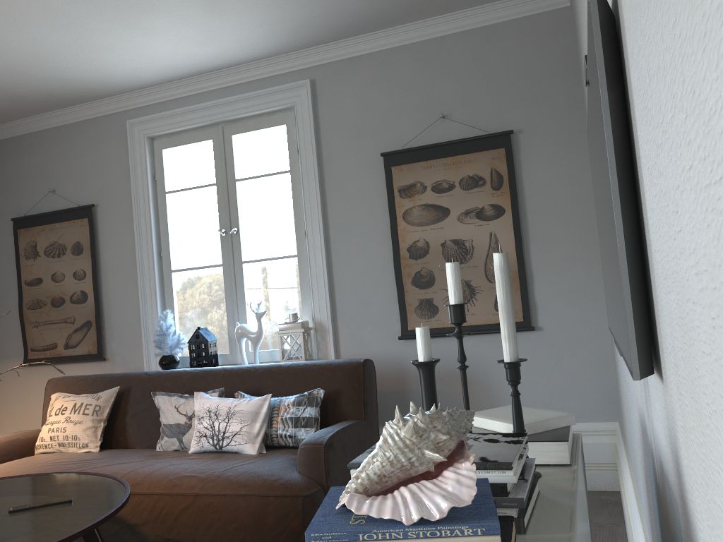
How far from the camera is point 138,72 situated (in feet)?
13.3

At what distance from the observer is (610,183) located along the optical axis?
37.1 inches

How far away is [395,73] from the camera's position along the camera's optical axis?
3819 millimetres

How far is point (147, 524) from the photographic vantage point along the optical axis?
108 inches

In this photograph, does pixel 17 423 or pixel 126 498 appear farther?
pixel 17 423

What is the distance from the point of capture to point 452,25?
12.1 ft

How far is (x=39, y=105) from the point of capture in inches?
177

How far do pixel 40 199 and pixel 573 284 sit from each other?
3.89 metres

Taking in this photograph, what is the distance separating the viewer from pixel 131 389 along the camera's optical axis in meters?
3.68

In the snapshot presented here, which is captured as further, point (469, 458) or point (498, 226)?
point (498, 226)

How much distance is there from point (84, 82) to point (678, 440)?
169 inches

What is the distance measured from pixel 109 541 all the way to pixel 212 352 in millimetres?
1468

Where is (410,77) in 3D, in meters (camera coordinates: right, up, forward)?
(0.30, 1.15, 3.79)

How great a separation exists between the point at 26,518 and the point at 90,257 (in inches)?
106

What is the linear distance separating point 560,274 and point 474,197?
65 cm

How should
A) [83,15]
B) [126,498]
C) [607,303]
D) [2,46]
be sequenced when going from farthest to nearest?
[2,46] → [83,15] → [126,498] → [607,303]

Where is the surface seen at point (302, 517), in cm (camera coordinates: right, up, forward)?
(-24, -102, 255)

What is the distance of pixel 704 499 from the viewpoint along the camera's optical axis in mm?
629

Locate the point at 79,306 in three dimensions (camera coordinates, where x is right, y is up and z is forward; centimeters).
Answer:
(-205, -29, 456)

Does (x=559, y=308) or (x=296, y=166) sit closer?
(x=559, y=308)

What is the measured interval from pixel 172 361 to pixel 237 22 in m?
2.17

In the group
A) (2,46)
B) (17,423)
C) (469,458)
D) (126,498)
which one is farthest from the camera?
(17,423)

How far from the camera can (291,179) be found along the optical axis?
4.09m
